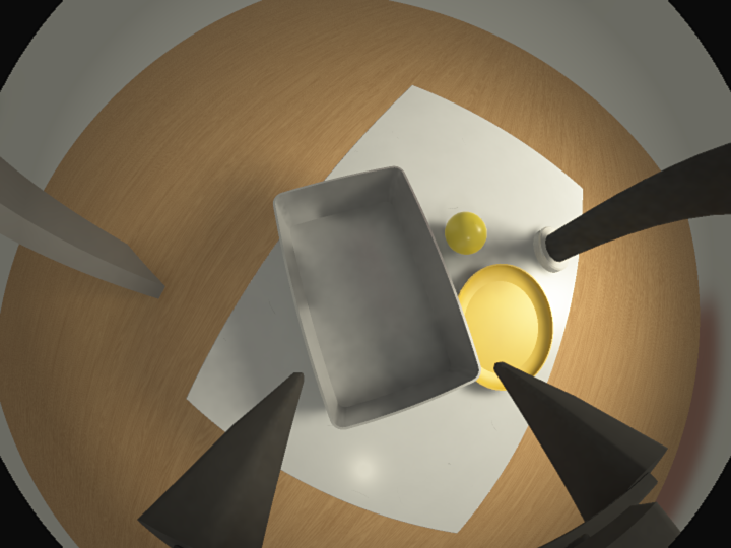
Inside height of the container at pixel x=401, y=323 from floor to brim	0.090 m
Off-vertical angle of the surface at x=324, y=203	0°
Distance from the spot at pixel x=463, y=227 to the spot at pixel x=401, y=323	0.162 m
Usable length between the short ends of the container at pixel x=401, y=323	0.285 m
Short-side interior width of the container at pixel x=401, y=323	0.172 m
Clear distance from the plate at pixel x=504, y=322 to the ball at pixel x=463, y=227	0.027 m
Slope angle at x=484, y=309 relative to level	0°
